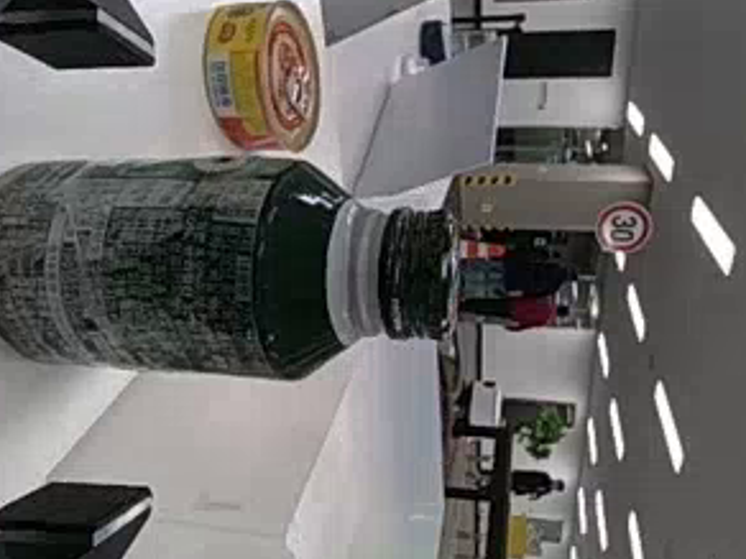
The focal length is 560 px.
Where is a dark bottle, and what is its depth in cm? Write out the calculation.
Position in the image: (210, 266)
Endpoints: (215, 159), (215, 371)
Apparent span = 371 - 159 = 212 px
True span ≈ 6.1 cm
Distance from the camera = focal length * true span / apparent span = 560 * 6.1 / 212 = 16.1 cm
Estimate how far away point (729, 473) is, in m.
4.697
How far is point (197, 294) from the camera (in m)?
0.148
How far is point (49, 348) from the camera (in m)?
0.159
